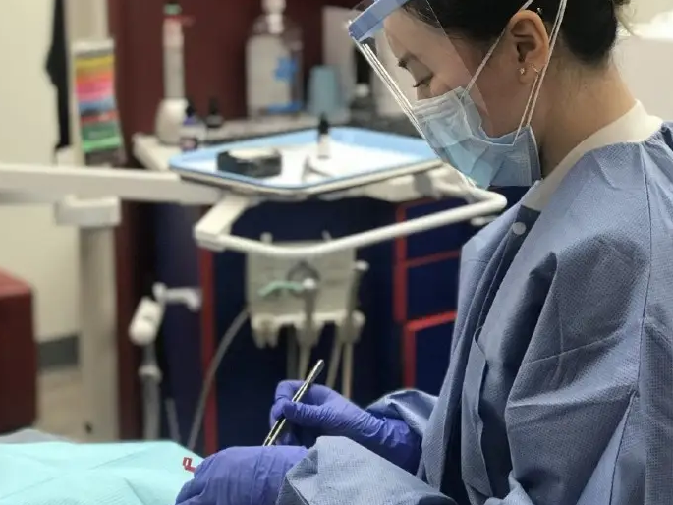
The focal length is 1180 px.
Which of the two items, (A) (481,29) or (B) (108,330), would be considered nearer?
(A) (481,29)

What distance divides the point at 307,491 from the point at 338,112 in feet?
5.39

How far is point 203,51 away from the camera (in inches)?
101

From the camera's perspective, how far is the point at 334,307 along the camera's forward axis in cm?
232

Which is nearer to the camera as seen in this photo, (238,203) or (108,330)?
(238,203)

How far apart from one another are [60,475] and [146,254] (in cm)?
130

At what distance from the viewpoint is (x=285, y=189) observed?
6.09 feet

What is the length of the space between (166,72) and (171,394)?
0.70 m

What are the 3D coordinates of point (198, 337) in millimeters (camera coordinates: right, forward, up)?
(-277, 2396, -171)

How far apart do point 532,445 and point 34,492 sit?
599 millimetres

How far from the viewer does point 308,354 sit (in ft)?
7.71

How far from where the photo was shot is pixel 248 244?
1.80 m

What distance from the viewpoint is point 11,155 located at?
323 cm

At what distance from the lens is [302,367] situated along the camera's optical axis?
233 centimetres

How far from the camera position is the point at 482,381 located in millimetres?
1075

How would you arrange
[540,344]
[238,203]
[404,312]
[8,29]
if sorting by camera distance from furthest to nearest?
[8,29] > [404,312] > [238,203] > [540,344]

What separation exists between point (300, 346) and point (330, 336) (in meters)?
0.09

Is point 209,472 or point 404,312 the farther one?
point 404,312

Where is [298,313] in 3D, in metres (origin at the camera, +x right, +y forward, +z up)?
(-0.07, 2.31, -0.12)

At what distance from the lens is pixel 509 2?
3.40ft

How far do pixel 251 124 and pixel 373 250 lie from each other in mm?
410

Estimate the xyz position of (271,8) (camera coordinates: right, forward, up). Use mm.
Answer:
(-139, 2517, 522)

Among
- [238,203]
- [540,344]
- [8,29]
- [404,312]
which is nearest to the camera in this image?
[540,344]
